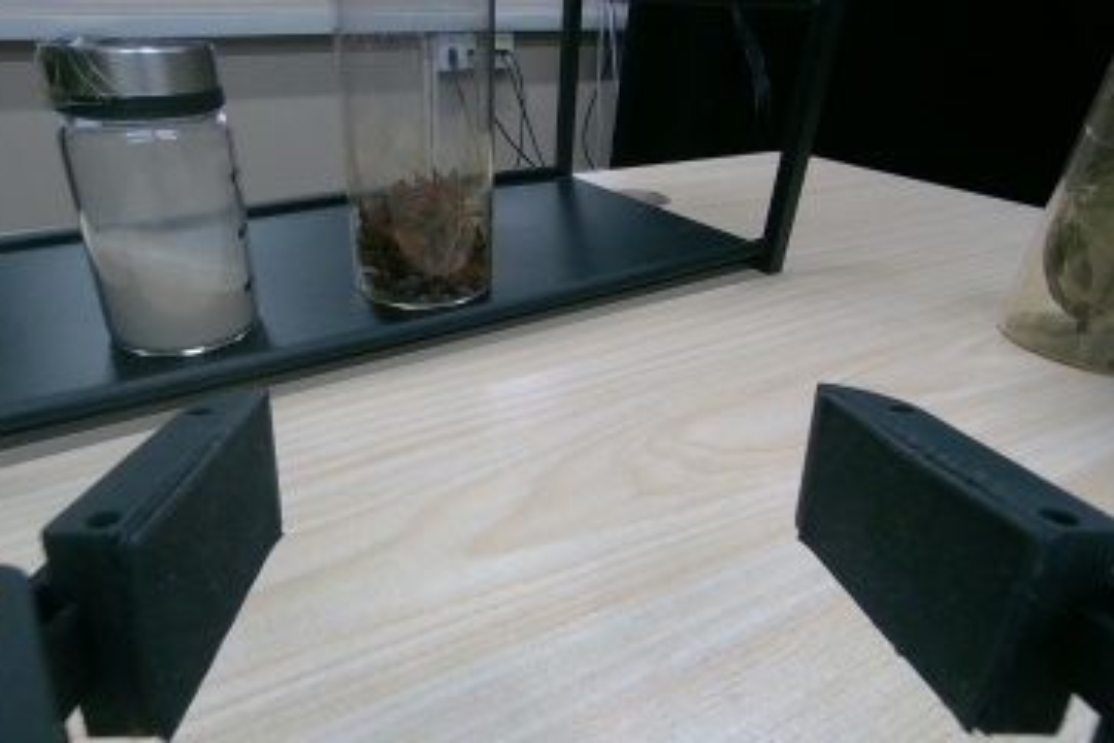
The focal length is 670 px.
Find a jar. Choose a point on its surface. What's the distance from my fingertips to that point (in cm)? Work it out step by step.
Where the fingertips would meet: pixel (542, 416), depth ~ 11.4 cm
Jar: pixel (137, 100), depth ~ 21.4 cm
Ahead = object depth - fingertip depth = 21.4 - 11.4 = 10.0 cm
Right of the fingertips ~ -12.1 cm
Down from the fingertips ~ -9.5 cm
Straight-line distance = sqrt(ahead**2 + right**2 + down**2) = sqrt(10.0**2 + (-12.1)**2 + (-9.5)**2) = 18.3 cm
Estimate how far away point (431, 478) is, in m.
0.208
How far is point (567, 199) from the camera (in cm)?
45.1
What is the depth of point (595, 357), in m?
0.278
